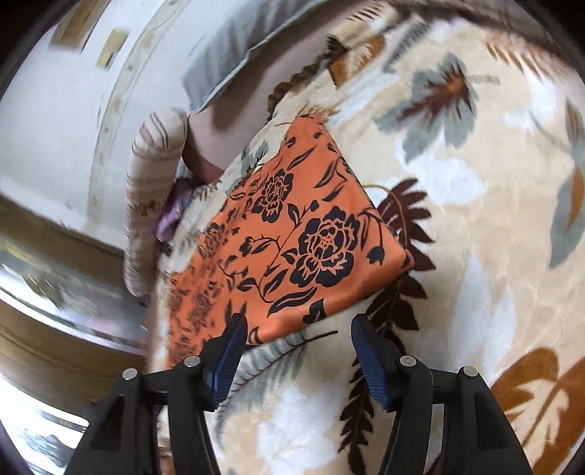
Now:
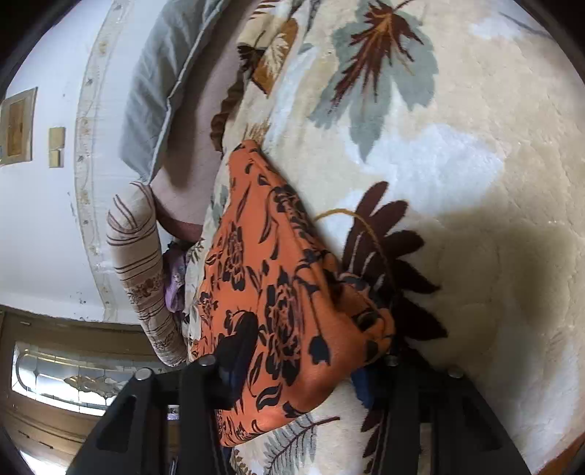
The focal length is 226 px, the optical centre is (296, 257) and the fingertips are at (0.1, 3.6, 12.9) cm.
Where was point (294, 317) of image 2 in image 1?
[344, 240]
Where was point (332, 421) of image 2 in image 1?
[328, 335]
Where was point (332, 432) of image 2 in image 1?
[324, 345]
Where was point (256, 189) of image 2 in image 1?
[321, 151]
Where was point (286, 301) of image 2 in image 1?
[334, 230]
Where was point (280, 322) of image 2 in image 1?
[321, 244]
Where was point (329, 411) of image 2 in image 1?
[331, 324]
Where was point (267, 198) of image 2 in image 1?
[335, 160]
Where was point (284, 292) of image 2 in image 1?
[332, 224]
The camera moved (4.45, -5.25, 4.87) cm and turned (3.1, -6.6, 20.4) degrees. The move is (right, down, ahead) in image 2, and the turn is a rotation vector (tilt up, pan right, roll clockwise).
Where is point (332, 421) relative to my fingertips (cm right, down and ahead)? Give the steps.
Same point in image 1: (328, 335)
Lens distortion: too large to triangulate
Depth: about 11.9 cm
Right of the camera: about 2.4 cm
Down from the camera: about 10.8 cm
Offset = (right, down, depth) - fingertips = (2.4, 10.8, 11.9) - (0.1, 3.6, 12.9) = (2.3, 7.2, -1.0) cm
If I closed now, would that point be between the fingertips? no
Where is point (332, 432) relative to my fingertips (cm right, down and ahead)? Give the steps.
Same point in image 1: (324, 345)
Lens distortion: too large to triangulate
Depth: about 11.6 cm
Right of the camera: about 2.4 cm
Down from the camera: about 11.7 cm
Offset = (right, down, depth) - fingertips = (2.4, 11.7, 11.6) - (0.1, 3.6, 12.9) = (2.3, 8.1, -1.3) cm
If I closed now, would that point be between the fingertips? no
